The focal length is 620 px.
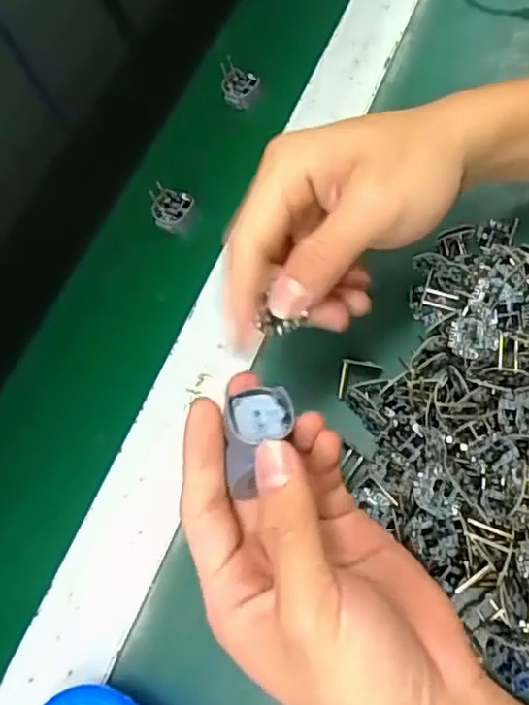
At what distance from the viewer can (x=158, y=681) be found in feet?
1.07

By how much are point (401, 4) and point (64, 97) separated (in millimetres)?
644

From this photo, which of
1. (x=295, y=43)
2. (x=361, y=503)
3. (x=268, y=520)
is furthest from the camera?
(x=295, y=43)

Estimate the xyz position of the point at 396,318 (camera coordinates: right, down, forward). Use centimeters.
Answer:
(7.9, -2.1, 36.1)

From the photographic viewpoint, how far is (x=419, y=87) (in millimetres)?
412

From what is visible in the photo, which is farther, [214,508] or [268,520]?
[214,508]

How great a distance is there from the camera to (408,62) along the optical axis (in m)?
0.41

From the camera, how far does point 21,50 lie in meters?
0.86

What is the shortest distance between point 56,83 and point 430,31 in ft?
2.17

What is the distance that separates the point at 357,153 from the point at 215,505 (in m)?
0.15

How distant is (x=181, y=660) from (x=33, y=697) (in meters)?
0.07

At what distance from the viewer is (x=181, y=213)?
414 mm

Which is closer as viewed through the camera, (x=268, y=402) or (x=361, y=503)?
(x=268, y=402)

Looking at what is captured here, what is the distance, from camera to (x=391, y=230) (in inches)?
9.51

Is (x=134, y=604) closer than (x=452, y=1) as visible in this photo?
Yes

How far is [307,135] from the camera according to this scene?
0.806 ft

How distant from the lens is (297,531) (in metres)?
0.22

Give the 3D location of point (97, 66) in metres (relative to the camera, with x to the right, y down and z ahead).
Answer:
(-0.232, -0.409, 0.885)

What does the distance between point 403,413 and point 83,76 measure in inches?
31.02

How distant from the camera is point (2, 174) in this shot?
3.192 ft

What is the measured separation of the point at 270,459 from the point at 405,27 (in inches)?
13.91

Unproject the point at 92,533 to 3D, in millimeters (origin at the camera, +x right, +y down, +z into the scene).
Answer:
(-88, 94, 353)

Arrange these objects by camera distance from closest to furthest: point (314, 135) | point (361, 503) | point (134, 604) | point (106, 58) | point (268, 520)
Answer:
point (268, 520) < point (314, 135) < point (361, 503) < point (134, 604) < point (106, 58)
